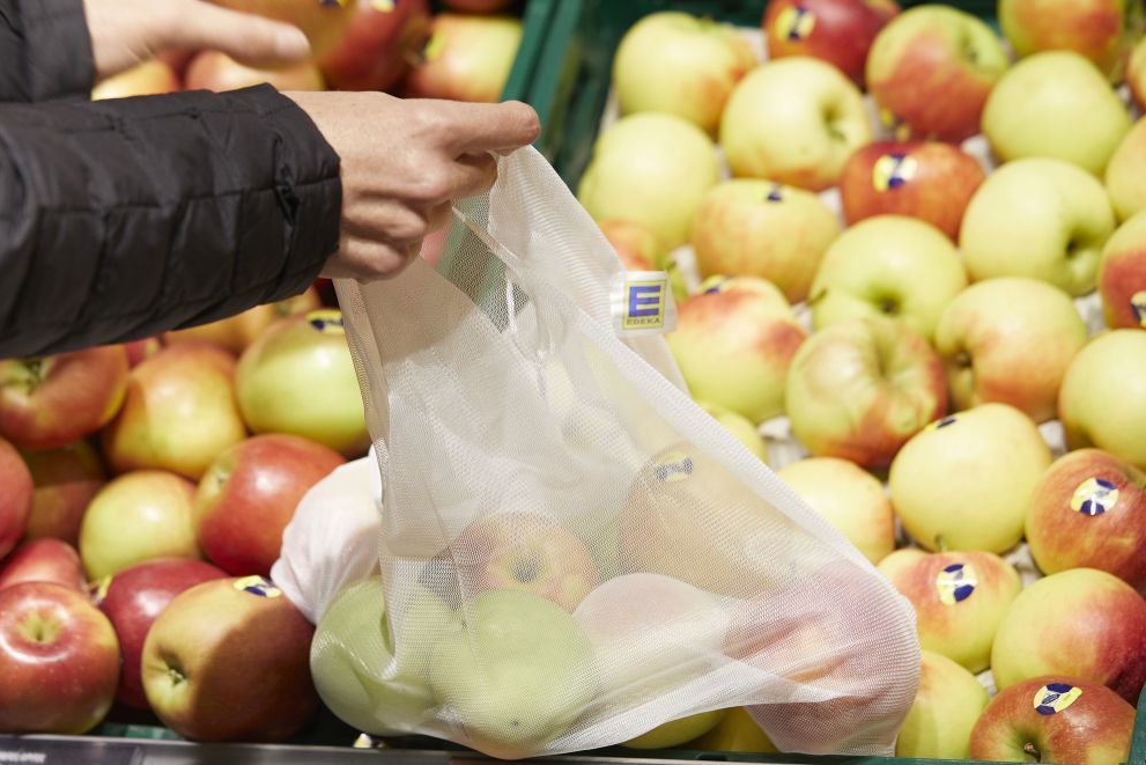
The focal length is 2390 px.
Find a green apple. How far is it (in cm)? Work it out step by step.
Location: (970, 479)
Opposite edges: (906, 528), (1036, 427)
Size in pixels = √((1036 - 906)² + (528 - 427)²) = 165 px
Real size ≈ 7.8 cm
Depth = focal length × real size / size in pixels = 2390 × 7.8 / 165 = 113.0 cm
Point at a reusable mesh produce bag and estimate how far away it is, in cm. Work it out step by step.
Location: (584, 521)
Opposite edges: (367, 285), (811, 752)
Size in pixels = √((811 - 367)² + (752 - 285)²) = 644 px
Real size ≈ 26.6 cm
Depth = focal length × real size / size in pixels = 2390 × 26.6 / 644 = 98.7 cm
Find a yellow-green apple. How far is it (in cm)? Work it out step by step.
Location: (216, 666)
Opposite edges: (146, 638), (317, 694)
Size in pixels = √((317 - 146)² + (694 - 638)²) = 180 px
Real size ≈ 8.1 cm
Depth = focal length × real size / size in pixels = 2390 × 8.1 / 180 = 107.5 cm
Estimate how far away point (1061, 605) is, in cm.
104.1
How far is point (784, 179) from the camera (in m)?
1.368
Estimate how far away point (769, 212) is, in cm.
130.4
